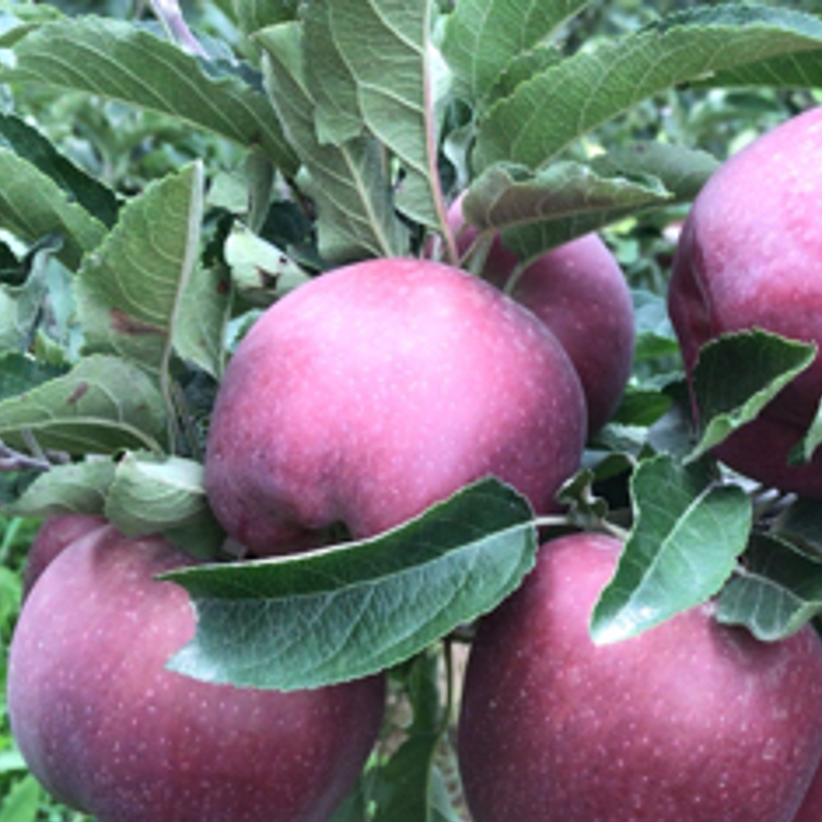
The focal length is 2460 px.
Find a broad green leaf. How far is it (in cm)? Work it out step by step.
Pixel: (358, 596)
Opposite edges: (173, 659), (533, 536)
Apparent size = sqrt((533 - 173)^2 + (659 - 536)^2) = 380 px
Physical size: about 7.3 cm
Depth = focal length * physical size / apparent size = 2460 * 7.3 / 380 = 47.3 cm
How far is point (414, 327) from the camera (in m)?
0.49
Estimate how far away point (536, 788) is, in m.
0.51
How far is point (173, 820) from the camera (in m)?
0.52
